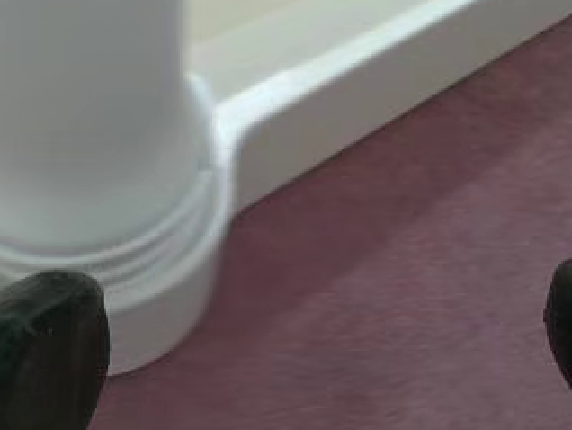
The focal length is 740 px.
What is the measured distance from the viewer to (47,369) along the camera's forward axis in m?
0.078

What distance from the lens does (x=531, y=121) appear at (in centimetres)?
21.2

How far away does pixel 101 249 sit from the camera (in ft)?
0.382

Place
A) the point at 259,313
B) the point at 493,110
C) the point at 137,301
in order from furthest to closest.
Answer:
1. the point at 493,110
2. the point at 259,313
3. the point at 137,301

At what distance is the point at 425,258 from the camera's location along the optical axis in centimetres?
18.3

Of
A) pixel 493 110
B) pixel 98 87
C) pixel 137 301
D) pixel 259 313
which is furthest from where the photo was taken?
pixel 493 110

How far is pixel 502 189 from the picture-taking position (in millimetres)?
197

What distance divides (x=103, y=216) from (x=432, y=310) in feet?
0.302

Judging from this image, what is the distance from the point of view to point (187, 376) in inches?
6.29

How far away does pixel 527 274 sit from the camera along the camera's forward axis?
185 mm

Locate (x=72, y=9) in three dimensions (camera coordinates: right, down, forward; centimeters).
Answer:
(-2.5, -2.4, 8.5)

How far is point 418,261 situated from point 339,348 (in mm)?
31

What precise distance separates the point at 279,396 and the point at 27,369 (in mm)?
95

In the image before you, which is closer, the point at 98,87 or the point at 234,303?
the point at 98,87

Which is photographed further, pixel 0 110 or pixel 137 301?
pixel 137 301

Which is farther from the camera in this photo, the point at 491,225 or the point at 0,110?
the point at 491,225

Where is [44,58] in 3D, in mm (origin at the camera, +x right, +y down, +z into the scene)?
(-30, -19, 90)

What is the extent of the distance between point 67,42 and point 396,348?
0.109 metres

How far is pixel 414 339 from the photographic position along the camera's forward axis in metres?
0.172

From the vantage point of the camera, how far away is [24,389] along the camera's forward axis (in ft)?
0.234

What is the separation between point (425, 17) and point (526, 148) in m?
0.052

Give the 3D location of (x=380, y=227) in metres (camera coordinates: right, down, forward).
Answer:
(0.024, 0.003, 0.186)
